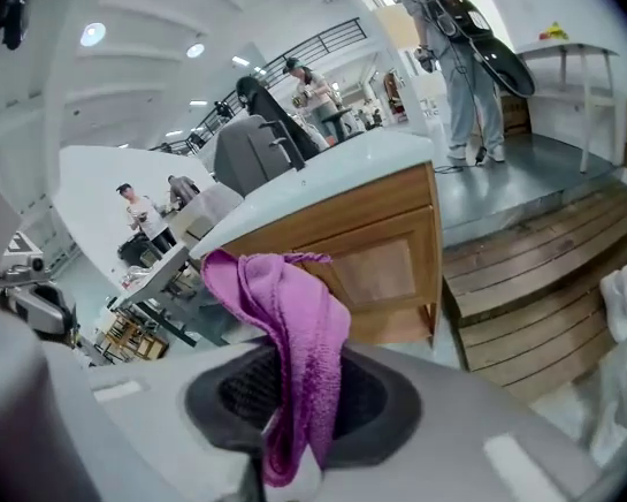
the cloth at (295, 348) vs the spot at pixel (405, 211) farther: The spot at pixel (405, 211).
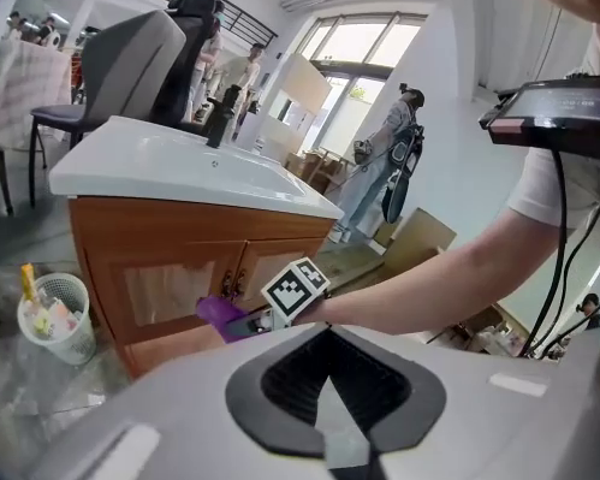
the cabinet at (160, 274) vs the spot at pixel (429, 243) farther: The spot at pixel (429, 243).
